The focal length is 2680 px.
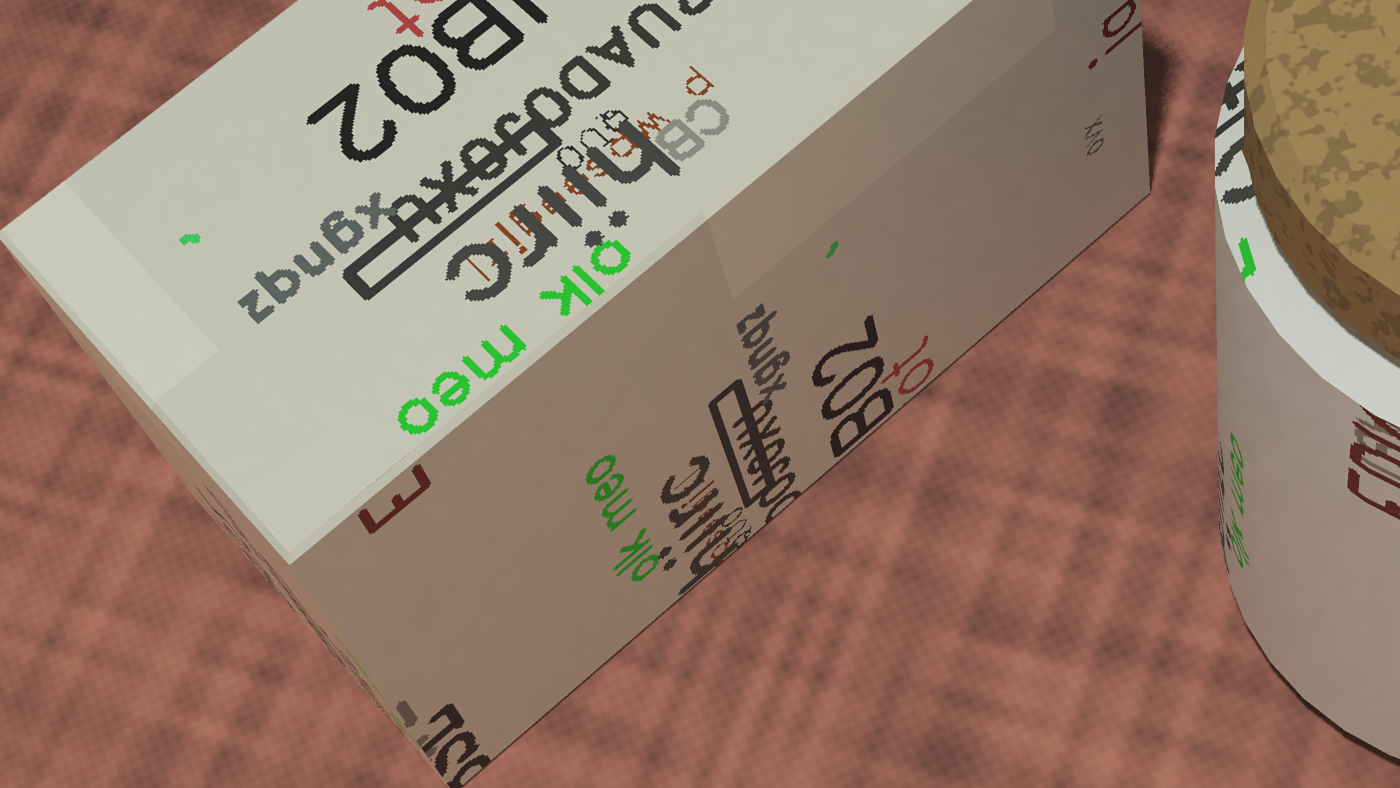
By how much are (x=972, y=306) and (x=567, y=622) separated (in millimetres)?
69

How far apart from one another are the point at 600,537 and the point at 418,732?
33 mm

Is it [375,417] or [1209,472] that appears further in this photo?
[1209,472]

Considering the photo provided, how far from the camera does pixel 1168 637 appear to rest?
1.111ft

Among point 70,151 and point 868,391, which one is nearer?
point 868,391

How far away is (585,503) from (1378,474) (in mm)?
98

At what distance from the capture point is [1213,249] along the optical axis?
364mm

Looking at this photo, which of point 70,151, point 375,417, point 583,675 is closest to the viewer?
point 375,417

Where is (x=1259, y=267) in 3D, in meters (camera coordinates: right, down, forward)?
(0.054, -0.012, 0.261)

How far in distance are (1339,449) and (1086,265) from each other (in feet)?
0.345

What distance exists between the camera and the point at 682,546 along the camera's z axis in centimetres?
34.3

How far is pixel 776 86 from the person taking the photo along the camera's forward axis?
0.993ft

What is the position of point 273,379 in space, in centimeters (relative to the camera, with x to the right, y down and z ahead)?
(-4.7, -0.2, 29.5)

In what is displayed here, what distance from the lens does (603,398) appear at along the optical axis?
0.306 meters

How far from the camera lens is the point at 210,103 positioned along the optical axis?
31.6cm

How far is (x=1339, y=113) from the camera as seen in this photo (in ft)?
0.808

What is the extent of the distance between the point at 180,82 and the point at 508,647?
0.126m

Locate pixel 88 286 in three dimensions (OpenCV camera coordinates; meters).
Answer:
(-0.070, -0.012, 0.306)

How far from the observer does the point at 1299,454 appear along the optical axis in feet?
0.900

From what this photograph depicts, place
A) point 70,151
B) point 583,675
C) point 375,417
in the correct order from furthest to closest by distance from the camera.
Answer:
point 70,151 → point 583,675 → point 375,417

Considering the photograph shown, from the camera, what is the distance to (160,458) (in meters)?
0.378

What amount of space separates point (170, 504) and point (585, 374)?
0.319ft
